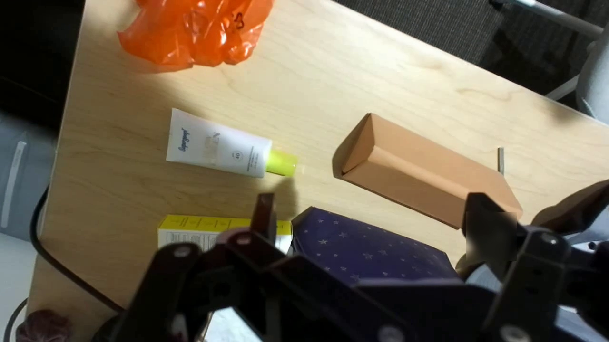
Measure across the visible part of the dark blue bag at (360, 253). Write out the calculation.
True size ≈ 14.3 cm
Edge pixels: (293, 233), (437, 278)
Size in pixels = sqrt((437 - 293)^2 + (278 - 233)^2) = 151 px
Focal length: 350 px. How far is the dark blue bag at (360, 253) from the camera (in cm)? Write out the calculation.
Distance = focal length * true size / size in pixels = 350 * 14.3 / 151 = 33.1 cm
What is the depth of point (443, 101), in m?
0.35
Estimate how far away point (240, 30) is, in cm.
30.8
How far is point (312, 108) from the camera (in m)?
0.34
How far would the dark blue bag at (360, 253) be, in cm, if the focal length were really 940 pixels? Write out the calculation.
Distance = focal length * true size / size in pixels = 940 * 14.3 / 151 = 89.0 cm
